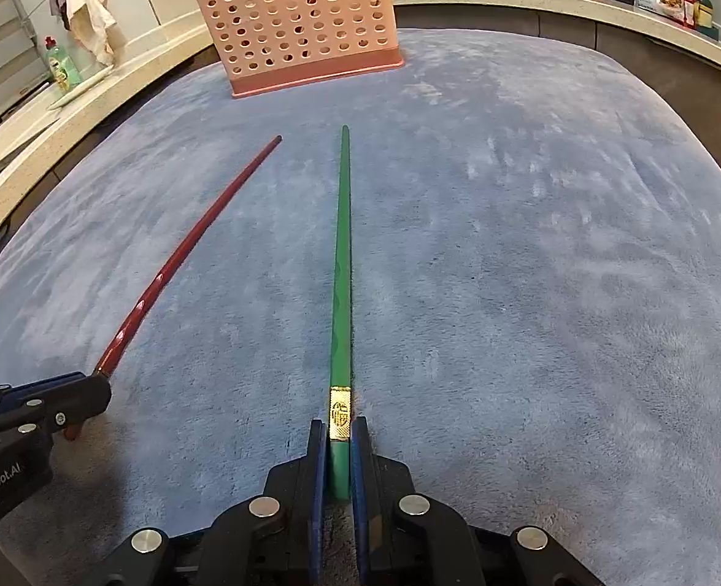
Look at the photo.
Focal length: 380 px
From the camera, how far is the spot at (582, 192)?
18.3 centimeters.

what's the real distance the spot at (582, 192) to the spot at (589, 156)
4.9 centimeters.

What distance separates the spot at (578, 504) from the spot at (292, 38)?
41.2 centimeters.

How far is the spot at (493, 37) from the spot at (596, 62)?
14.6 centimeters.

is the spot at (589, 156) more distant from the lens than the spot at (292, 38)
Write 1 for yes and 0 for no.
0

Check which of the spot at (493, 37) and the spot at (127, 326) is farther from the camera.
The spot at (493, 37).

does the spot at (578, 504) sit closer to the lens than the spot at (596, 62) does
Write 1 for yes and 0 for no.
1

